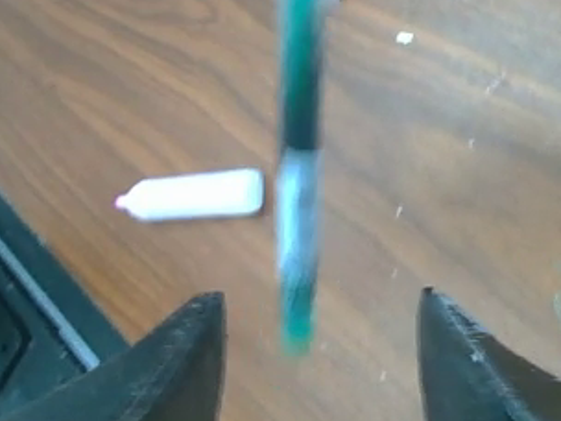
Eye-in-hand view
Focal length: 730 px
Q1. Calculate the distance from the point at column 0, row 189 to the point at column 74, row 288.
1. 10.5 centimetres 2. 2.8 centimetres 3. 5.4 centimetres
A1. 1

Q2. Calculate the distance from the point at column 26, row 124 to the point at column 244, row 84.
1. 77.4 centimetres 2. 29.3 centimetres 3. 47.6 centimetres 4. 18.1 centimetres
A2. 4

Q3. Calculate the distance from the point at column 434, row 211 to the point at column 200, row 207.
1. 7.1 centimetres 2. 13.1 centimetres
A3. 2

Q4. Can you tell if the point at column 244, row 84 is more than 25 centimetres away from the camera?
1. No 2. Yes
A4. 2

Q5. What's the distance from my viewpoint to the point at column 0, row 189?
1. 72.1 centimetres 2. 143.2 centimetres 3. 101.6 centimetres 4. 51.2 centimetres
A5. 4

